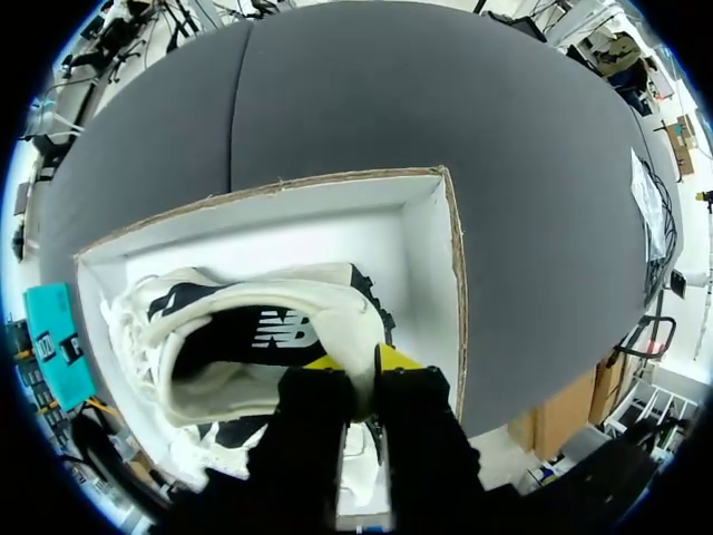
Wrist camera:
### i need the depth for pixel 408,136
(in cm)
From where the picture was taken, pixel 408,136 is about 21.3 cm away.

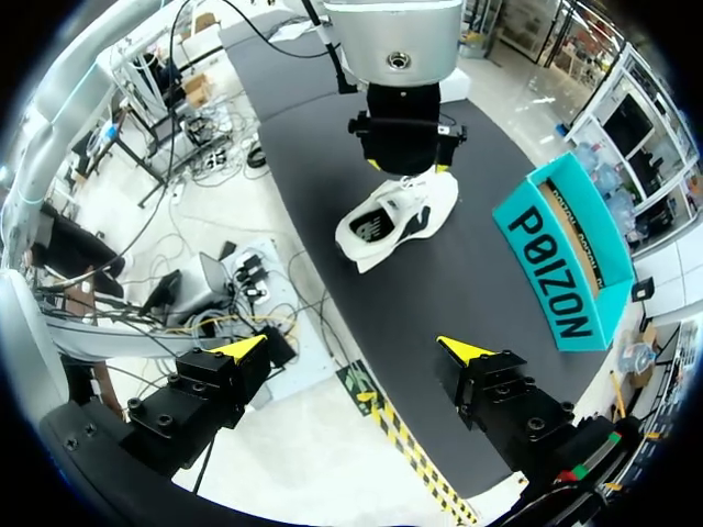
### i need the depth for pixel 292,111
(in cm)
From where the picture was taken, pixel 292,111 is about 59.0 cm away.

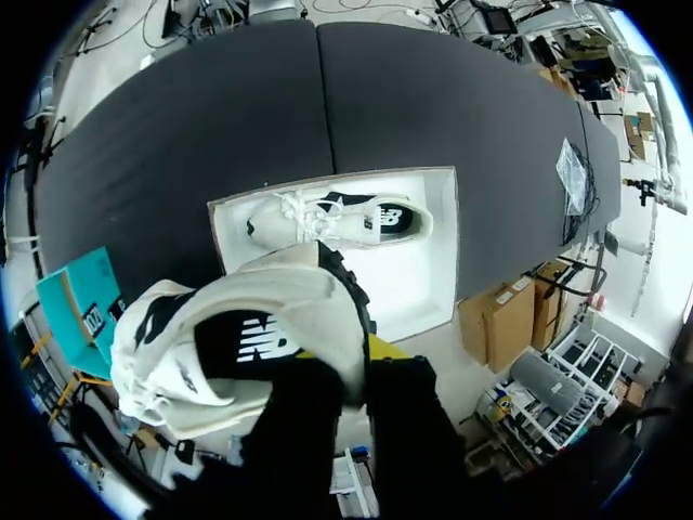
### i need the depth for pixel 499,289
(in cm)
From where the picture was taken, pixel 499,289 is about 135.9 cm away.

